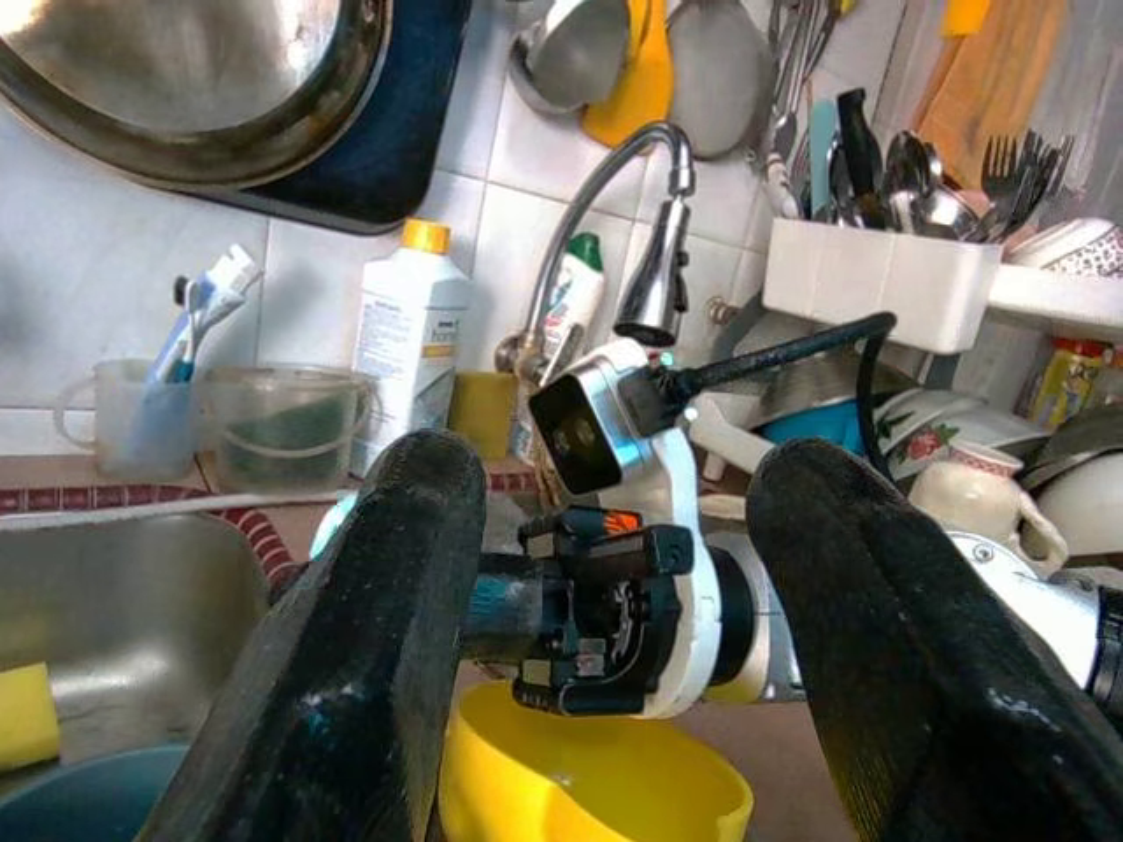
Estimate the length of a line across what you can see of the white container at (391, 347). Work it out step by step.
Real size ≈ 8.3 cm
Edges: (357, 344), (455, 354)
Apparent size = √((455 - 357)² + (354 - 344)²) = 99 px
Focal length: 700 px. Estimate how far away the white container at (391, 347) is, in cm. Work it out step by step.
Depth = focal length × real size / apparent size = 700 × 8.3 / 99 = 58.7 cm
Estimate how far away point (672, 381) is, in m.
0.236
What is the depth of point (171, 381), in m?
0.512
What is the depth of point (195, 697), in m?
0.515
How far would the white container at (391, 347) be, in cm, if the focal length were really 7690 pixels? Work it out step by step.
Depth = focal length × real size / apparent size = 7690 × 8.3 / 99 = 644.7 cm
